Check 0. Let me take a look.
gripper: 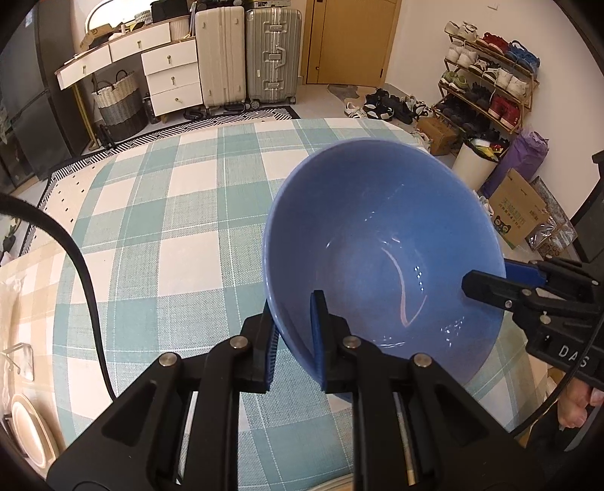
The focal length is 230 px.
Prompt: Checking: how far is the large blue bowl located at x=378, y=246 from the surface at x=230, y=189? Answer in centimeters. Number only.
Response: 27.0

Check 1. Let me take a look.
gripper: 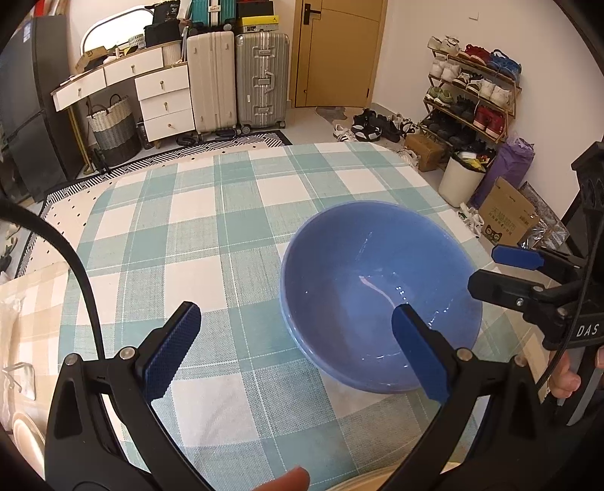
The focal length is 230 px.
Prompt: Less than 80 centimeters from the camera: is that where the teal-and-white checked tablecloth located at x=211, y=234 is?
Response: yes

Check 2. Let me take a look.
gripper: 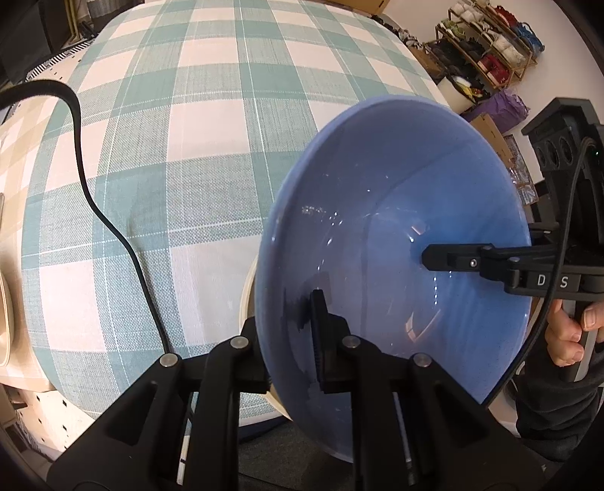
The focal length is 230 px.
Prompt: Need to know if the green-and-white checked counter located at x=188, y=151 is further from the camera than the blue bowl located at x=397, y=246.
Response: yes

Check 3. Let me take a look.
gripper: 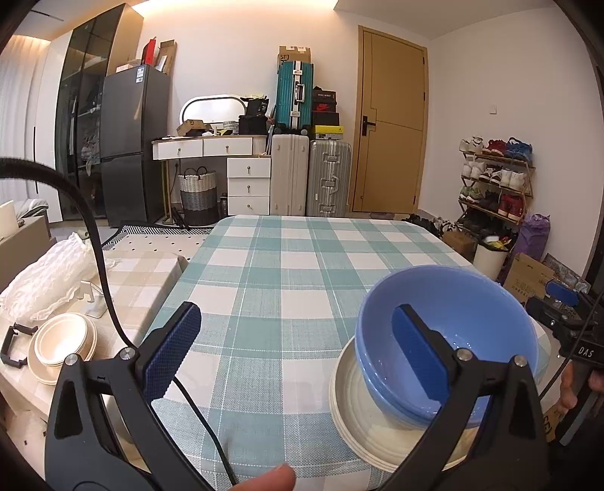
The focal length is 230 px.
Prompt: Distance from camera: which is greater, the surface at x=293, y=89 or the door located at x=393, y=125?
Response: door located at x=393, y=125

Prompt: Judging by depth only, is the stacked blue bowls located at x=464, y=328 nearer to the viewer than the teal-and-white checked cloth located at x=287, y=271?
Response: yes

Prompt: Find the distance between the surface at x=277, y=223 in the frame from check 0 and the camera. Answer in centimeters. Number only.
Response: 14.5

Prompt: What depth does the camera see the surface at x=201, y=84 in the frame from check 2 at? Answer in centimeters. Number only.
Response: 24.4

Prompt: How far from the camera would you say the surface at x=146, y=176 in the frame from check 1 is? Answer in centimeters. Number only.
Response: 49.2

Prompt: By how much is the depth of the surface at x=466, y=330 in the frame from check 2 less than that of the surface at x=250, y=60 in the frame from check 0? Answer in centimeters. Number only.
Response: 126.7

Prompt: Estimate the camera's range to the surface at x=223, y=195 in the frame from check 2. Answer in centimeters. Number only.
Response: 21.9

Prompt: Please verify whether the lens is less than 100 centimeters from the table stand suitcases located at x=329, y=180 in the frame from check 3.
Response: no

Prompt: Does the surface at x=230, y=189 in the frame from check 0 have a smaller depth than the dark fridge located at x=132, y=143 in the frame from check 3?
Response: yes

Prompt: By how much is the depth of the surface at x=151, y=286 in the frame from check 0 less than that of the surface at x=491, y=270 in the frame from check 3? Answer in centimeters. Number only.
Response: 103.3

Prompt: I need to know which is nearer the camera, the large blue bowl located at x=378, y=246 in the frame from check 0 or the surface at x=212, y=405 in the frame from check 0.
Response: surface at x=212, y=405 in the frame from check 0

